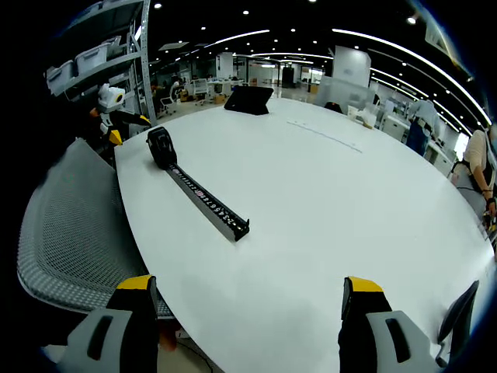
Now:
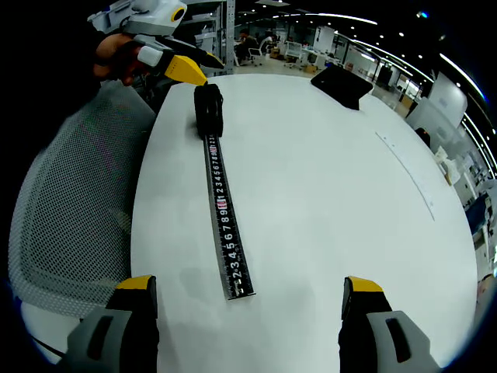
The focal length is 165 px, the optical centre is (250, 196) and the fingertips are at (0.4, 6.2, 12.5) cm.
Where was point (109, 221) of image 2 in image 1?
[114, 241]
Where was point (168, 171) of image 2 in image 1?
[148, 196]
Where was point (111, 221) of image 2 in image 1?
[115, 241]
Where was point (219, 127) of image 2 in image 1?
[174, 157]
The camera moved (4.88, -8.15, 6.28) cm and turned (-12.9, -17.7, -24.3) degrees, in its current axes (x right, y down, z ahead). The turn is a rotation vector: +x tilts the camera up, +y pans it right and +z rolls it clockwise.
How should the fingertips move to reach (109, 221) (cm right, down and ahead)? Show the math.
In image 1: (114, 241)
Lens distortion: significant, but it mostly cancels in the depth
Without the rotation = (114, 241) rotated by (12.9, 17.7, 24.3) degrees = (185, 160)
Disparity in x = 185 - 109 = 76 px
Pixels from centre = 185 - 250 = -65 px
Depth = (focal length × move right - pixels from centre × move ahead) / disparity = (165 × 4.88 - (-65) × 6.28) / 76 = (805.2 - (-408.2)) / 76 = 1213.4 / 76 = 16.0 cm
Right of the camera ≈ -18.9 cm
Down from the camera ≈ 3.4 cm
Offset = (right, down, depth) - fingertips = (-18.9, 3.4, 16.0) - (0.4, 6.2, 12.5) = (-19.3, -2.8, 3.5) cm
Would the fingertips close on that exact spot? no
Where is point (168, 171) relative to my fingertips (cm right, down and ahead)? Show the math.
In image 1: (148, 196)
Lens distortion: too large to triangulate
Depth ≈ 21.7 cm
Right of the camera ≈ -11.9 cm
Down from the camera ≈ -3.7 cm
Offset = (right, down, depth) - fingertips = (-11.9, -3.7, 21.7) - (0.4, 6.2, 12.5) = (-12.3, -9.9, 9.2) cm
Would the fingertips close on that exact spot? no
